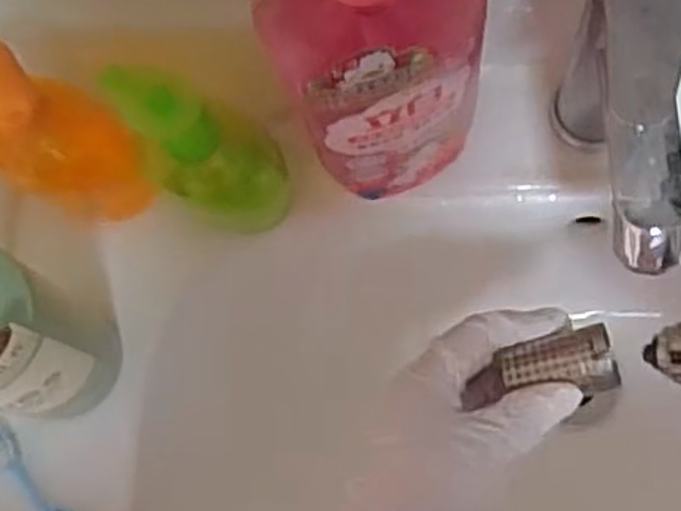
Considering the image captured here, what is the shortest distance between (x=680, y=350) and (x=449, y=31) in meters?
0.167

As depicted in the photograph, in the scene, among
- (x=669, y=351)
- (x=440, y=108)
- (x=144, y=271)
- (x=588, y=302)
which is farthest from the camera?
(x=588, y=302)

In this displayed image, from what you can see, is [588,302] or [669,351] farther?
[588,302]

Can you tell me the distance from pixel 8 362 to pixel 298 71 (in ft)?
0.552

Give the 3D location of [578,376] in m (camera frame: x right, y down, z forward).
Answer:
(0.110, 0.056, 0.422)

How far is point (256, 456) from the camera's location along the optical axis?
58.0 cm

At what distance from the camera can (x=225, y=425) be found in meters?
0.575

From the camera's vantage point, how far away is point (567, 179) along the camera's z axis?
0.553 m

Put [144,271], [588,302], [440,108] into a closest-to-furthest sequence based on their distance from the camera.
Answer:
[440,108] → [144,271] → [588,302]

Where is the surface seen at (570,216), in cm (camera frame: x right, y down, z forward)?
(14.2, -2.4, 55.9)

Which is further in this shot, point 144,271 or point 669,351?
point 144,271

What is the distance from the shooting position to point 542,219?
564 mm

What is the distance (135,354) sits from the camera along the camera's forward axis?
0.558 meters

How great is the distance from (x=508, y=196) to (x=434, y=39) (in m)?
0.199

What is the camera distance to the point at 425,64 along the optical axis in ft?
1.276

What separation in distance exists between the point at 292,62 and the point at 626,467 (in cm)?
40.1

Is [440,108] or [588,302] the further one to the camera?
[588,302]

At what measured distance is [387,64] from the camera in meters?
0.372

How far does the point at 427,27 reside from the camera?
1.256 ft

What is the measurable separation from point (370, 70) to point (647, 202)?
14.2 cm

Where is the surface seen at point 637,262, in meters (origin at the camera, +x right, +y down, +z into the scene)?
(0.136, 0.003, 0.414)

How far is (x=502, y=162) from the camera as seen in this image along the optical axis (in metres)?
0.562
